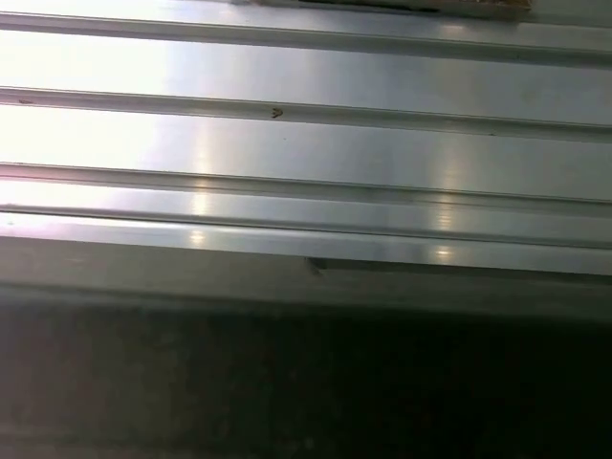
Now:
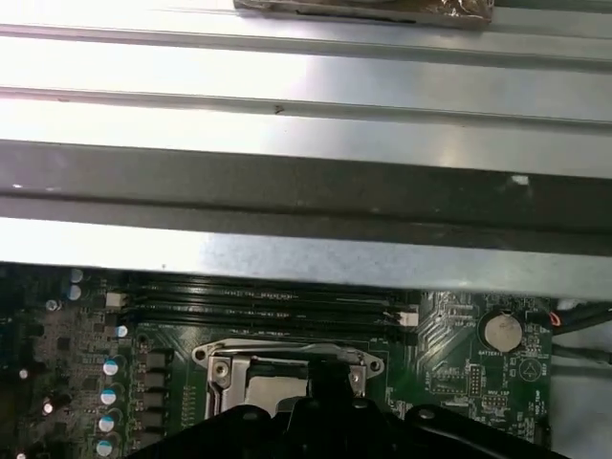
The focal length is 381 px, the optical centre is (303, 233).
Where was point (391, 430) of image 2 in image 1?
on the gripper
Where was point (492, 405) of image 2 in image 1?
out of view
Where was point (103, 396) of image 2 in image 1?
out of view
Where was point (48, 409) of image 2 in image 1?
out of view
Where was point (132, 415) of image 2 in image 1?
out of view
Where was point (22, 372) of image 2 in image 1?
out of view
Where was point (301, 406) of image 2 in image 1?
on the gripper
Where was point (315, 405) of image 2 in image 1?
on the gripper
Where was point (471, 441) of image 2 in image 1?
on the gripper
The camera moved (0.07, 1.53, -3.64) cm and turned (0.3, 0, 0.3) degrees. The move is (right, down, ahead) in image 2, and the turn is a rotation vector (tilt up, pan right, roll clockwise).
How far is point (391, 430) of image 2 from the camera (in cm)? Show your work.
Match in image 1: it moves with the camera, so can't triangulate
Depth by eye ≈ 10.0 cm
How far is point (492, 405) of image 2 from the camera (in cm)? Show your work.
Match in image 1: out of view, so can't triangulate
Depth by eye ≈ 20.3 cm
